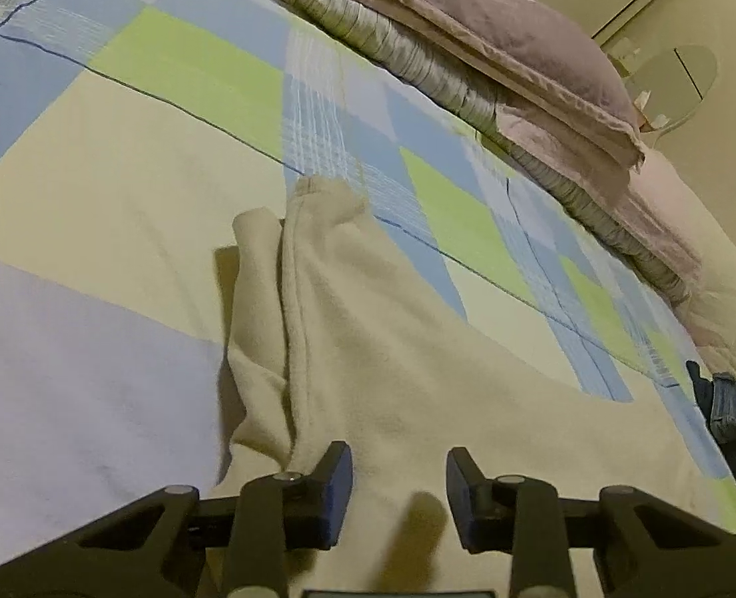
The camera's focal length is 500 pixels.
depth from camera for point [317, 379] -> 16 cm.
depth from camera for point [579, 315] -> 54 cm.
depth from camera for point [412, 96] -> 66 cm.
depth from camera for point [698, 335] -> 107 cm.
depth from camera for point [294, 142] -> 34 cm.
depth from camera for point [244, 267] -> 19 cm.
